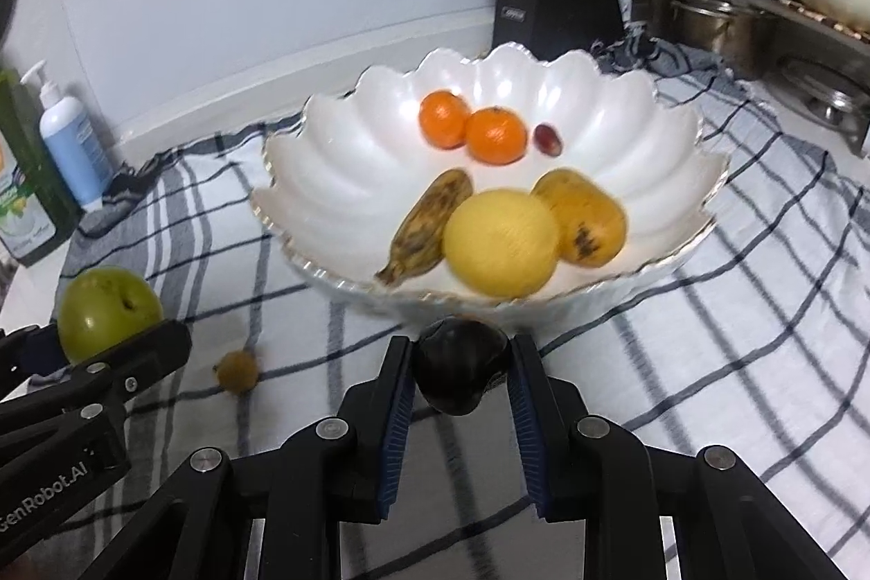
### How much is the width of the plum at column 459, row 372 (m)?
0.024 m.

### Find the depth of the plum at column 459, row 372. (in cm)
10.8 cm.

